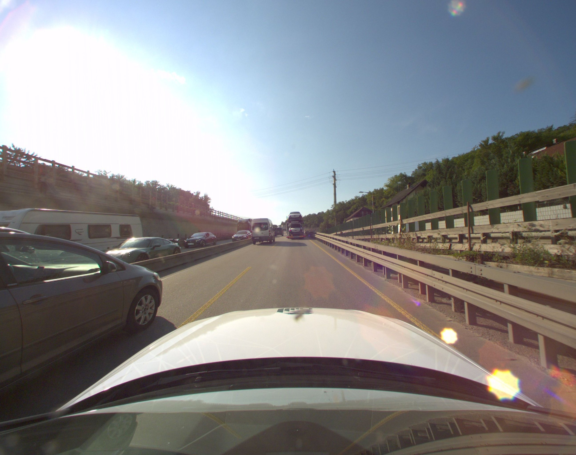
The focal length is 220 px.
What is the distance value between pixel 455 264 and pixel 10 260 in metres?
5.59

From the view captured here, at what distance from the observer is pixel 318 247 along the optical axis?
52.8 ft

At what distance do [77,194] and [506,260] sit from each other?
22347 millimetres

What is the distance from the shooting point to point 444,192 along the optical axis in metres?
5.87

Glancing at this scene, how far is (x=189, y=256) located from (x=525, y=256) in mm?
11264

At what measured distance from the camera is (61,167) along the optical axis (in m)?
14.0

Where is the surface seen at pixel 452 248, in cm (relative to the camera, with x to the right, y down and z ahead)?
(377, 52, 506)

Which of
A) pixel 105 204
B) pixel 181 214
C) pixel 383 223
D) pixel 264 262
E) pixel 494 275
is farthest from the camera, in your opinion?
pixel 181 214

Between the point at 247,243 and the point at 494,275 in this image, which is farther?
the point at 247,243

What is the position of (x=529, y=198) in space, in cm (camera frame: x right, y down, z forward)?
(381, -43, 346)

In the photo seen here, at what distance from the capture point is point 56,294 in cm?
213

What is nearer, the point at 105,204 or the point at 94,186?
the point at 94,186

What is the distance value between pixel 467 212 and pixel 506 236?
152cm

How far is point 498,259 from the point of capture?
3848mm

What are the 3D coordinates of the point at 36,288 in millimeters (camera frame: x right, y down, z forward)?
(-2377, 575, 2006)

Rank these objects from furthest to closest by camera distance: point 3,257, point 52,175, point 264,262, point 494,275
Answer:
point 52,175 → point 264,262 → point 494,275 → point 3,257

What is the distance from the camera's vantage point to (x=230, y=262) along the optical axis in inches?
390

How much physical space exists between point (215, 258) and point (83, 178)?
12.9 m

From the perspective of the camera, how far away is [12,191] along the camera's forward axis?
461 inches

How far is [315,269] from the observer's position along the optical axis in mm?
7756

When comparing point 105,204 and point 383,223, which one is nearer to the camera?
point 383,223

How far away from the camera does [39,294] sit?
6.57 ft

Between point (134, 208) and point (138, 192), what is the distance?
1691 mm
